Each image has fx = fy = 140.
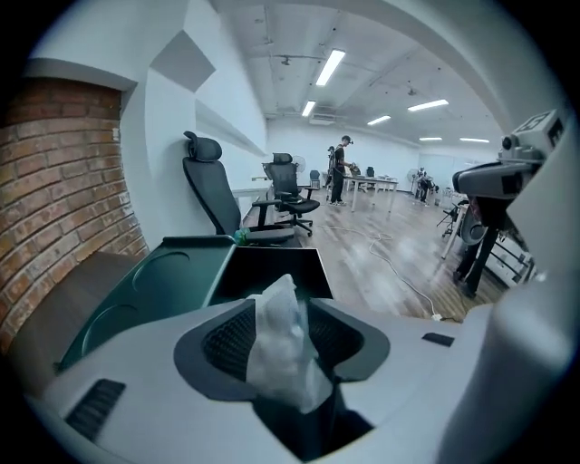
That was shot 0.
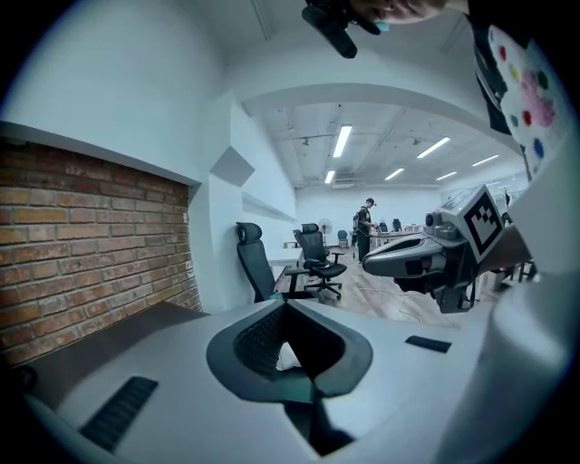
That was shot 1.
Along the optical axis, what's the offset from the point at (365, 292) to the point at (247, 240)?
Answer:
-95.5 centimeters
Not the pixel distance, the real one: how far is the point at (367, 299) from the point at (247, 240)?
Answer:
186.4 centimeters
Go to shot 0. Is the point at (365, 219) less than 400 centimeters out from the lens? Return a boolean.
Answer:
true
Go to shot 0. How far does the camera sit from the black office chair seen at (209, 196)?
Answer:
64.0 centimeters
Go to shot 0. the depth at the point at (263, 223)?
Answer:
119.5 centimeters
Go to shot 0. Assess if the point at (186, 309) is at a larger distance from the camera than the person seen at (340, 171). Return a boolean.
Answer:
false
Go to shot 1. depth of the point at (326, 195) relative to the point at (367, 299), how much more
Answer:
339.2 centimeters
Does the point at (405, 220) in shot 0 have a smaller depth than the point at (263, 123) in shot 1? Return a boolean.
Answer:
false
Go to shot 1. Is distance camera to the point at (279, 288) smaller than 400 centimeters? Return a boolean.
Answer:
true
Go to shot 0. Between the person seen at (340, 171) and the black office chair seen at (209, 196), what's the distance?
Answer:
328.8 centimeters
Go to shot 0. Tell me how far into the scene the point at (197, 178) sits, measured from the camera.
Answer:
55.3 centimeters
